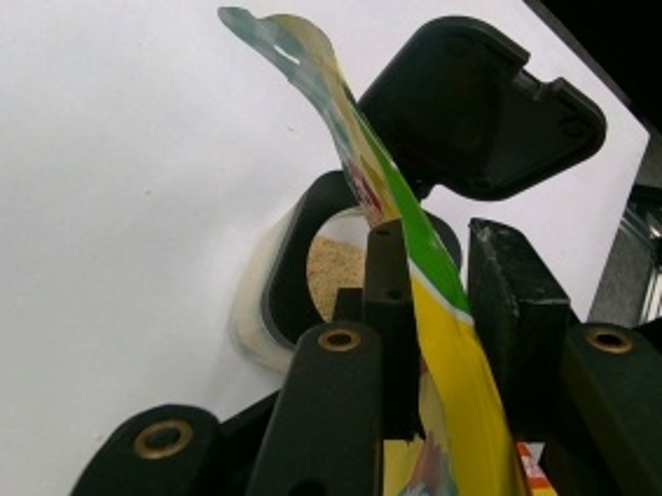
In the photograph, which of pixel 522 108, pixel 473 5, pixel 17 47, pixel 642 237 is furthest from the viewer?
pixel 642 237

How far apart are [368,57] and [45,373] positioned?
250 mm

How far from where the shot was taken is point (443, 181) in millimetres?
210

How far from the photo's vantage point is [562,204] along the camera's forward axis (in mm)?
363

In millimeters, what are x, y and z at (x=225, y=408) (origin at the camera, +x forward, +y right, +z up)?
(247, -49, -76)

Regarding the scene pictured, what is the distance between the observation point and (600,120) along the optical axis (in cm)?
15.2

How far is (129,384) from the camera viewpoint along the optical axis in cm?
23.5

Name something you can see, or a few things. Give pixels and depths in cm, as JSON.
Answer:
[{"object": "open-lidded container", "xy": [293, 274], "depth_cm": 19.1}]

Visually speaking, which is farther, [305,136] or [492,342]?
[305,136]

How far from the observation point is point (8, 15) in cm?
25.6

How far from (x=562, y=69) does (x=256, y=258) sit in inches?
11.91

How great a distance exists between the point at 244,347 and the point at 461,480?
0.19 meters

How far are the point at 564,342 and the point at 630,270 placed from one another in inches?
58.09

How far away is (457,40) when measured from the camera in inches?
5.77

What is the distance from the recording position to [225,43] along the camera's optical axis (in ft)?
0.96

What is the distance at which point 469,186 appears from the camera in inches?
8.14

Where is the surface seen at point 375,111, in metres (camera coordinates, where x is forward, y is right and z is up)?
(0.185, 0.017, 0.050)

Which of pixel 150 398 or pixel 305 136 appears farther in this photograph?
pixel 305 136
